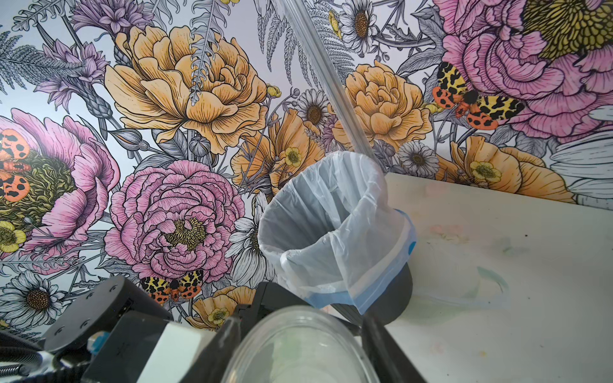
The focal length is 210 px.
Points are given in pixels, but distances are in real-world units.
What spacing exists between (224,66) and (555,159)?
701 mm

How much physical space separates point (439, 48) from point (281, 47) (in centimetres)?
38.8

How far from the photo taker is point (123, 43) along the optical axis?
0.456 m

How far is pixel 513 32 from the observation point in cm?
31.0

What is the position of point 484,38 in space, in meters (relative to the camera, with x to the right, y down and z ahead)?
(0.289, -0.238, 0.337)

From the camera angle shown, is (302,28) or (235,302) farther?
(235,302)

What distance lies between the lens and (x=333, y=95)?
666 mm

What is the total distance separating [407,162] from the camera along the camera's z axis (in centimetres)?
65.8

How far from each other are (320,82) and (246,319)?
651mm

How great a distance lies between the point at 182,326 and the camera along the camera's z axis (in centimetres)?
10.7

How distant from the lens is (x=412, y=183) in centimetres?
64.5

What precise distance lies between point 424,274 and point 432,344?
0.411 feet

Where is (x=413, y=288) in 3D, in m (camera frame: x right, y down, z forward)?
(0.234, 0.170, 0.444)

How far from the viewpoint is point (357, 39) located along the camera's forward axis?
20.11 inches

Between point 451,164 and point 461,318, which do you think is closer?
point 461,318

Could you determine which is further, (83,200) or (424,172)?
(424,172)

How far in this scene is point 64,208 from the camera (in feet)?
1.597

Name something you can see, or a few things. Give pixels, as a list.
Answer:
- clear jar (298,344)
